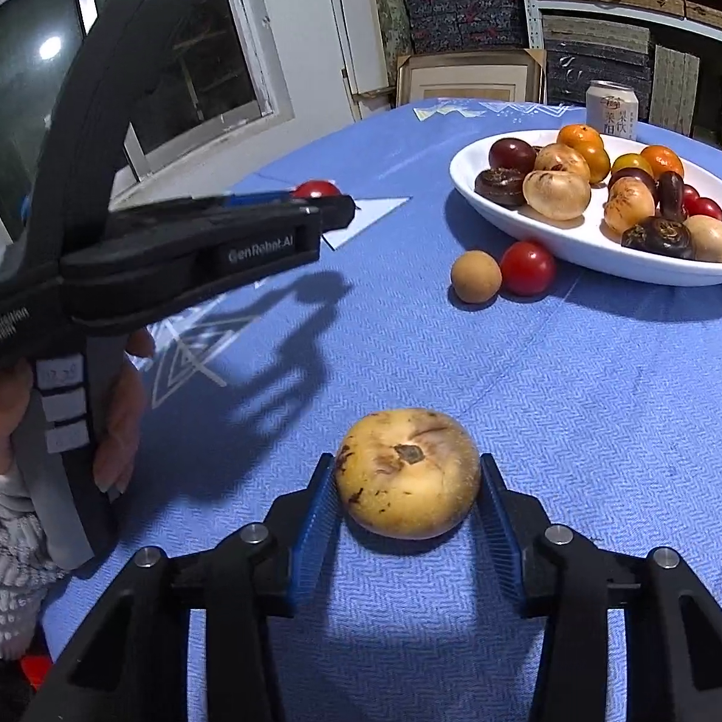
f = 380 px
Question: If a vertical crop line were drawn between the tan fruit seen at (407, 468) and the red tomato seen at (526, 265), which side, left or right, should you keep to retain the red tomato seen at (526, 265)?
Answer: Right.

Question: If the goal is to get the white plate seen at (583, 245) farther from the photo's vertical midline, should I tap its right or left side?
Answer: Left.

Question: If a sensor reports each object's distance from the lens in meters, which reading would be higher, the tan fruit seen at (407, 468) or the drink can seen at (613, 106)?
Answer: The drink can.

Question: Which way should the wrist camera pan, right or left, to push the white plate seen at (583, 245) out of the image soonest?
Answer: Left.

Question: Would the tan fruit seen at (407, 468) need a longer hook than the red tomato seen at (526, 265) to pull it in to the camera?
Answer: No.

Question: If this shot were displayed unmirrored, unlike a selfie preview, is the tan fruit seen at (407, 468) on the left or right of the red tomato seen at (526, 265)?
Answer: Left.

